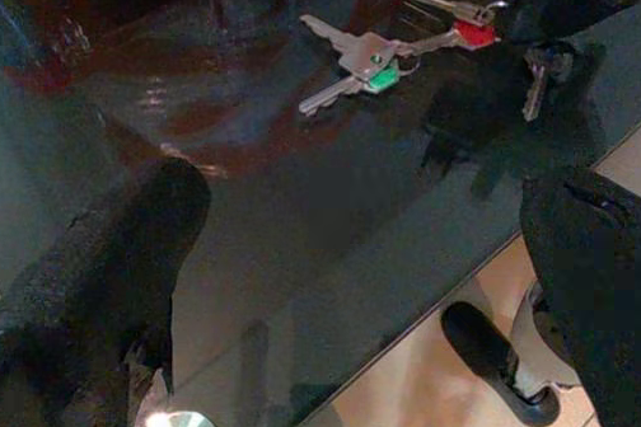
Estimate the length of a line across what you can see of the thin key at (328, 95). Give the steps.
Real size ≈ 3.1 cm
Opposite edges: (301, 110), (360, 80)
Size in the image = √((360 - 301)² + (110 - 80)²) = 66 px
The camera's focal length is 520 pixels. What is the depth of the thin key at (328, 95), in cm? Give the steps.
Distance from the camera = focal length · real size / size in the image = 520 · 3.1 / 66 = 24.4 cm
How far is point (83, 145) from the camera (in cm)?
22.9
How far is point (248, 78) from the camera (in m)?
0.24
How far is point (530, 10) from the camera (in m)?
0.22
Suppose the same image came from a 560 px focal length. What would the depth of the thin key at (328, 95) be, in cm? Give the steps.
Distance from the camera = focal length · real size / size in the image = 560 · 3.1 / 66 = 26.3 cm
